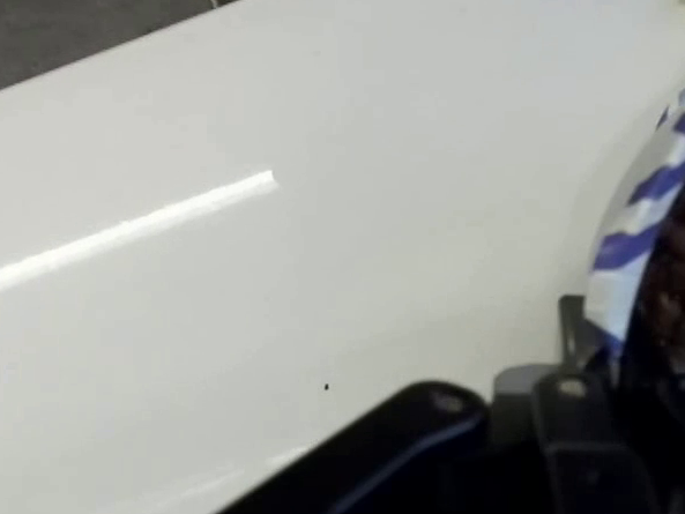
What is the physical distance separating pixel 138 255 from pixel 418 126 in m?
0.112

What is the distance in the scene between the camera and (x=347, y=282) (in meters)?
0.321

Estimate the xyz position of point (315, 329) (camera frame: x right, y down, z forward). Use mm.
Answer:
(-10, 28, 326)

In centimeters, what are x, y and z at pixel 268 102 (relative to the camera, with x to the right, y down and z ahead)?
(-2.5, -5.4, 30.3)

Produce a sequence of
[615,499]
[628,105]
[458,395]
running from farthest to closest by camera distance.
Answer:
[628,105]
[458,395]
[615,499]

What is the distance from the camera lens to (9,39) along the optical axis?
1115mm

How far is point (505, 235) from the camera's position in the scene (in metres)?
0.316

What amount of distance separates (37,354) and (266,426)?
0.089 meters

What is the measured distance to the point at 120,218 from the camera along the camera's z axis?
1.031 ft

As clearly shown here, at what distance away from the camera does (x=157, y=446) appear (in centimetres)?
33.9

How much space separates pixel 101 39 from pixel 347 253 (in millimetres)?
894

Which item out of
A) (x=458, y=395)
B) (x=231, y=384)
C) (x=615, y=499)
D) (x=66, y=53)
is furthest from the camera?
(x=66, y=53)

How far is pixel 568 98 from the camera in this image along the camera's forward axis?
30.2cm

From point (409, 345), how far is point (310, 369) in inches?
1.55

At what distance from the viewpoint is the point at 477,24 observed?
0.295 m

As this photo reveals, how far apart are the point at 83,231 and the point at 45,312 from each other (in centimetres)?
3.5

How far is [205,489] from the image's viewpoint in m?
0.344

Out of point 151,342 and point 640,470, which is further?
point 151,342

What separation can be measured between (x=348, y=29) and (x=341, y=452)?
0.699ft

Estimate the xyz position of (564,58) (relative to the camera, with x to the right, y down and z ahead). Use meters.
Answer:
(0.080, -0.071, 0.298)

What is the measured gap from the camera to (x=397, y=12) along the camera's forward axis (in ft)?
0.966

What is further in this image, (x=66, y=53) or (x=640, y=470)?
(x=66, y=53)

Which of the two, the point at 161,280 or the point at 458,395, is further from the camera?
the point at 161,280
